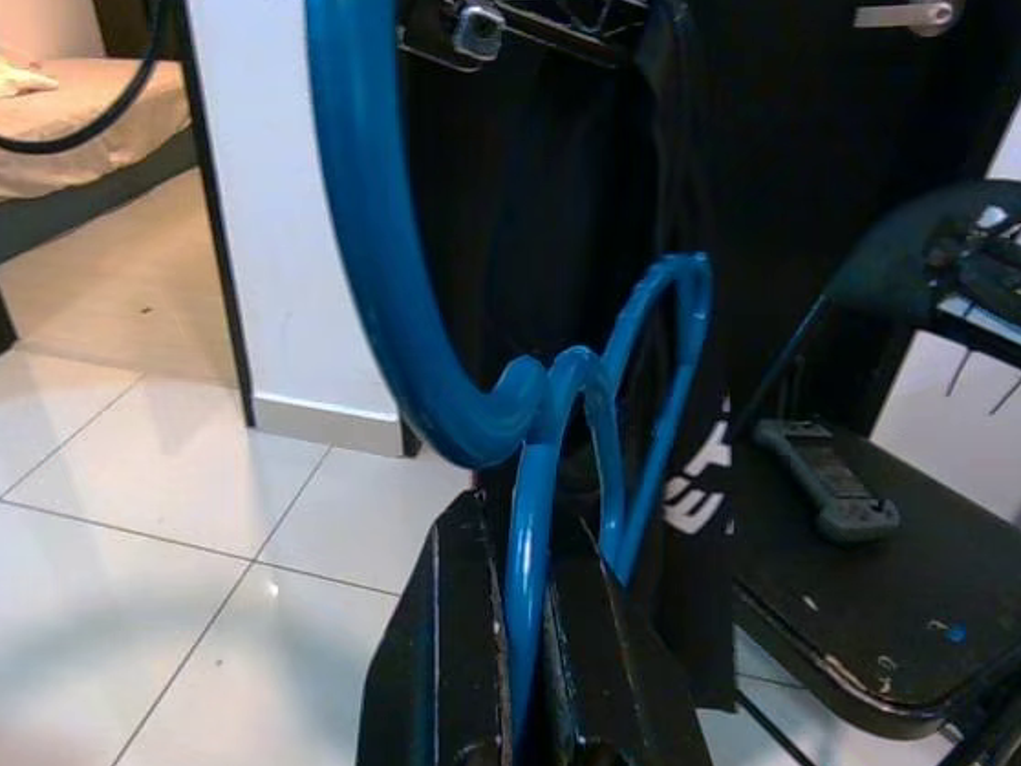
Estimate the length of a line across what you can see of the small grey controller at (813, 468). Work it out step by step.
Real size ≈ 18.3 cm
Edge pixels: (772, 420), (876, 540)
Apparent size = √((876 - 772)² + (540 - 420)²) = 159 px
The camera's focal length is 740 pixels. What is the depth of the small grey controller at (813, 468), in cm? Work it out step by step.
Depth = focal length · real size / apparent size = 740 · 18.3 / 159 = 85.2 cm
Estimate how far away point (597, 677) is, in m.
0.069
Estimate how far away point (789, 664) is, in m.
0.702
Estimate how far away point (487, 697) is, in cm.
6.6
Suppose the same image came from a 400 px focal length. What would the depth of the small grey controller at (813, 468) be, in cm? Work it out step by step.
Depth = focal length · real size / apparent size = 400 · 18.3 / 159 = 46.0 cm
